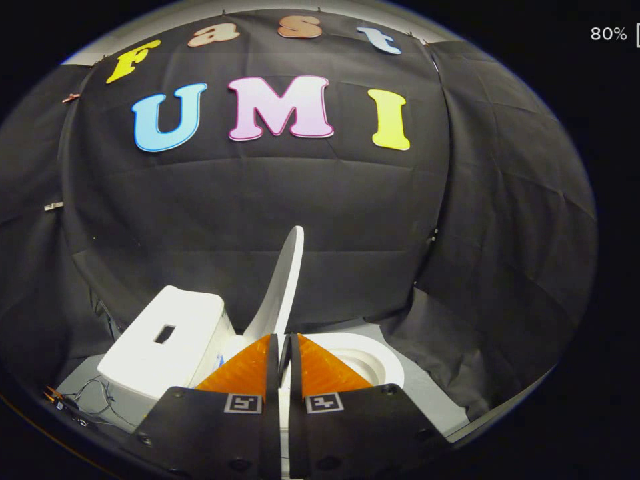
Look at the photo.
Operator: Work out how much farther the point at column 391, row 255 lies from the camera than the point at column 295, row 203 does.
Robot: 164 mm.
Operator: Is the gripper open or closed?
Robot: The gripper looks closed or almost closed, with its two fingers close together.
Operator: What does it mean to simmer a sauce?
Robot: To cook it gently just below boiling
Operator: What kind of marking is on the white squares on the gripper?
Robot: Black and white blocky marker patterns
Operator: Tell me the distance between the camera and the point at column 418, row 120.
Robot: 711 mm.
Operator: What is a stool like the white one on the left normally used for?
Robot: It is normally used for sitting on or for stepping up to reach something.
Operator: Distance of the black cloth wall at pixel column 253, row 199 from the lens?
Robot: 773 mm.
